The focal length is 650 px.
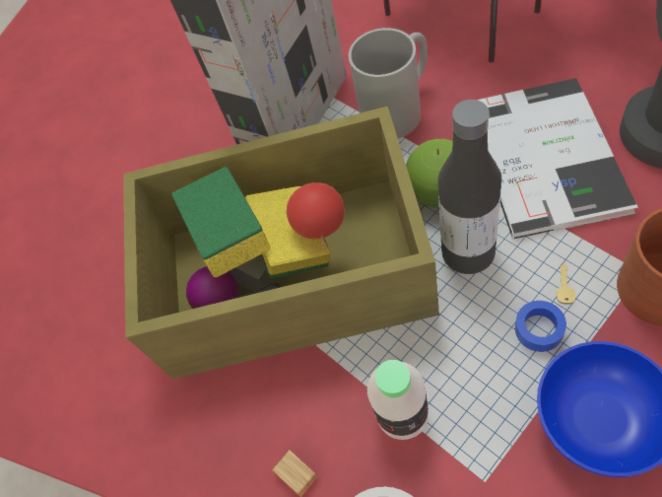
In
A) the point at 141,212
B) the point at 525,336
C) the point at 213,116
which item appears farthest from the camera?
the point at 213,116

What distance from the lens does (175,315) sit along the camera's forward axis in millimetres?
624

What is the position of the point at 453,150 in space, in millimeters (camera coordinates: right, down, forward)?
(109, -87, 580)

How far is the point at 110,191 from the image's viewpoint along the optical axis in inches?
34.51

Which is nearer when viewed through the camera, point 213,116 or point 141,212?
point 141,212

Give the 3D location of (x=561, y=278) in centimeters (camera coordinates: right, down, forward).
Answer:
(24.8, 3.2, 70.3)

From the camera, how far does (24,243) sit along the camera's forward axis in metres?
0.86

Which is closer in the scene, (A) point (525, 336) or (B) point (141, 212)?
(A) point (525, 336)

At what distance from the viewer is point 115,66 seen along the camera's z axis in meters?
1.00

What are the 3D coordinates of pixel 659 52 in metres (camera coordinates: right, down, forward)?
(0.422, -0.251, 0.836)

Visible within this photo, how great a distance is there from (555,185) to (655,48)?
0.865 feet

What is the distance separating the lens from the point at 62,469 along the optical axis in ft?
2.27

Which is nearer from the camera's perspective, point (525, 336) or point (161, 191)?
point (525, 336)

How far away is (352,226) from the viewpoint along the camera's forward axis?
0.78 meters

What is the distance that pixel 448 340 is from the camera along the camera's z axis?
0.69 meters

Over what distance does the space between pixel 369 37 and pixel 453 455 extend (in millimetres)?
485

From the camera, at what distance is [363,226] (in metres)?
0.78

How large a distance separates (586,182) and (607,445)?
0.962 feet

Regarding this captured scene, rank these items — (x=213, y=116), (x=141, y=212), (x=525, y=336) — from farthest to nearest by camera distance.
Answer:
(x=213, y=116), (x=141, y=212), (x=525, y=336)

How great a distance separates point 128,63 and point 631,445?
0.85 metres

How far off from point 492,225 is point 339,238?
0.638 feet

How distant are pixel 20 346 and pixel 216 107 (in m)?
0.40

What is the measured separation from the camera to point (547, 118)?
0.80 metres
